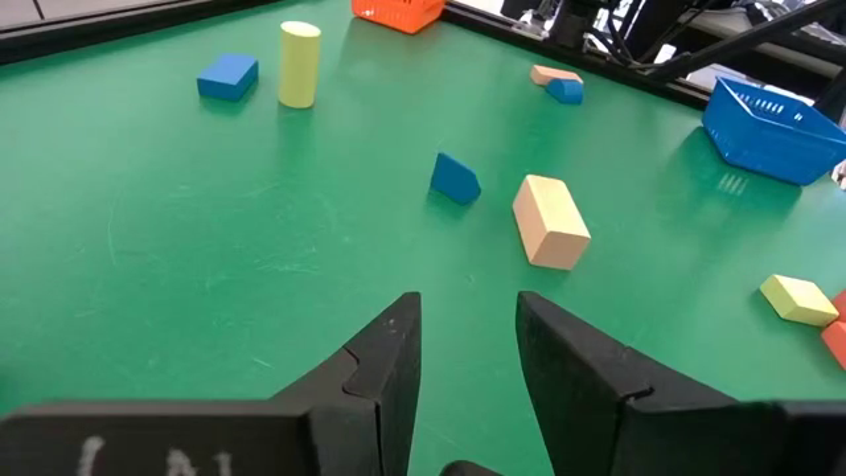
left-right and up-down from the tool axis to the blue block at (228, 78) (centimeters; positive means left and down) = [17.0, -6.2]
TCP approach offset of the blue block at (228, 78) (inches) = 10.5
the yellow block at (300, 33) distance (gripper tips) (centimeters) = 29.7
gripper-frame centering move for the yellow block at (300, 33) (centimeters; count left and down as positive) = [10.7, -9.4]
